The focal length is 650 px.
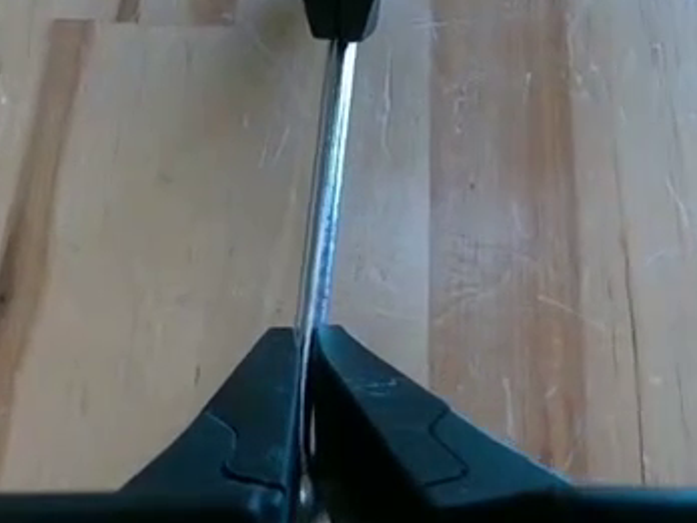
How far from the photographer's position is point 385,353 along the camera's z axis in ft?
0.392

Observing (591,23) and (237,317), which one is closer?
(237,317)

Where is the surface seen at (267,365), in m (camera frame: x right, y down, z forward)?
(-0.011, 0.014, 0.089)

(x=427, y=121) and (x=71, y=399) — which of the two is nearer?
(x=71, y=399)

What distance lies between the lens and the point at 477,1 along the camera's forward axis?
0.140 metres

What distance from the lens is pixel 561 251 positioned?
0.128 m

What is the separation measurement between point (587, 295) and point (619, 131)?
0.112 ft

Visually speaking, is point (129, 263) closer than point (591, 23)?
Yes

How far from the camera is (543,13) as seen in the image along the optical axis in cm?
14.0

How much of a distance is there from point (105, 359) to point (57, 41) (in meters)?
0.068

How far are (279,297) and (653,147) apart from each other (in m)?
0.078

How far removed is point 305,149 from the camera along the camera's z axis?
0.419 ft

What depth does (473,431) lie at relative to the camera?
0.239ft

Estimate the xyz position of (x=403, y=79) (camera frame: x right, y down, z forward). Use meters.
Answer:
(0.011, -0.037, 0.134)

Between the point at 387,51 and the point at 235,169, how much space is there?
4.0 cm

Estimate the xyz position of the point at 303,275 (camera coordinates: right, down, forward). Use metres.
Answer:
(-0.009, 0.003, 0.120)

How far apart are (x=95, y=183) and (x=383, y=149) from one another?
57mm

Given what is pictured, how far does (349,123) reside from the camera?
13.0 cm

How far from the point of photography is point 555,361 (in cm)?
12.2

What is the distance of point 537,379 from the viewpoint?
0.398ft

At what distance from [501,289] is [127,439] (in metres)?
0.073
